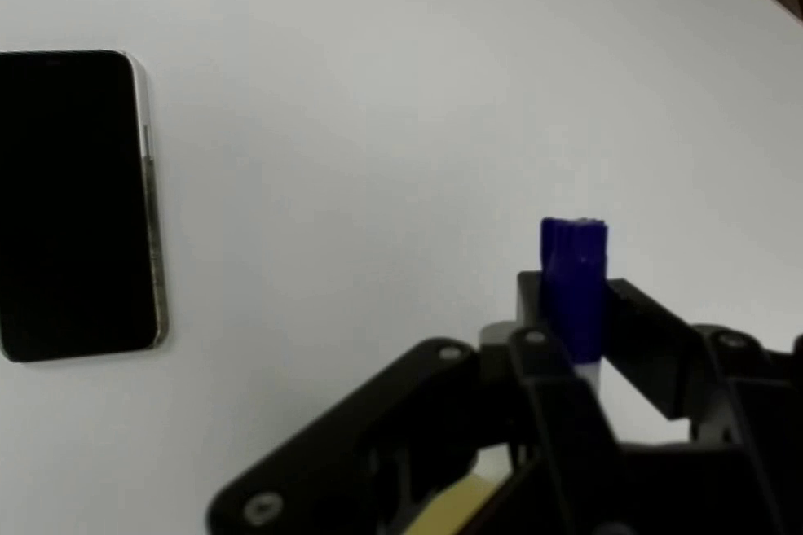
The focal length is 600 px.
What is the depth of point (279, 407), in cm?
31.2
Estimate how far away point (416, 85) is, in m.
0.32
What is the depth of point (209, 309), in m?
0.30
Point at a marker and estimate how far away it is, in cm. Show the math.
Position in the image: (574, 291)
Endpoints: (540, 305), (606, 305)
Size in the image = 606 - 540 = 66 px
True size ≈ 1.8 cm
Depth = focal length * true size / size in the image = 600 * 1.8 / 66 = 16.4 cm
